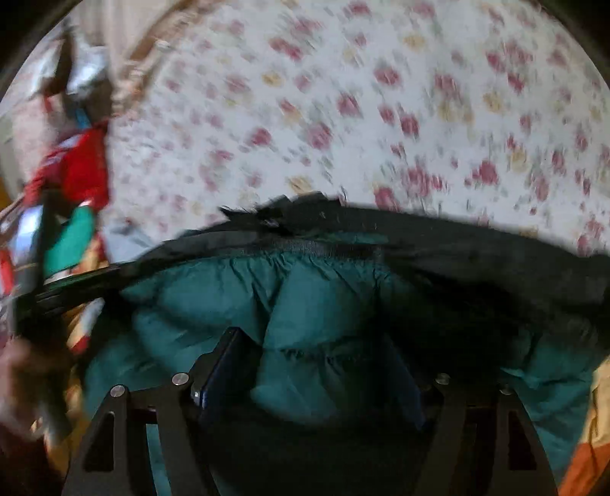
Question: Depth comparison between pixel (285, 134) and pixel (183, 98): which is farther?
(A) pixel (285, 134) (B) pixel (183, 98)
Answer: (B) pixel (183, 98)

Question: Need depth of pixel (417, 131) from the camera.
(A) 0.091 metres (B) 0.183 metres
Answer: (B) 0.183 metres

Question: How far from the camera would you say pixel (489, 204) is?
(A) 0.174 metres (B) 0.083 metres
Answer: (A) 0.174 metres

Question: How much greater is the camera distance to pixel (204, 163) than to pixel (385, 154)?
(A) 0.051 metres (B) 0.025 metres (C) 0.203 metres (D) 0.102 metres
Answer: (D) 0.102 metres

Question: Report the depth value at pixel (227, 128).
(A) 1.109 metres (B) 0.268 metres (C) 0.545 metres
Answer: (B) 0.268 metres

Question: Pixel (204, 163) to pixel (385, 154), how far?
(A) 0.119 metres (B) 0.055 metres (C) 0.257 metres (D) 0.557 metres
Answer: (C) 0.257 metres

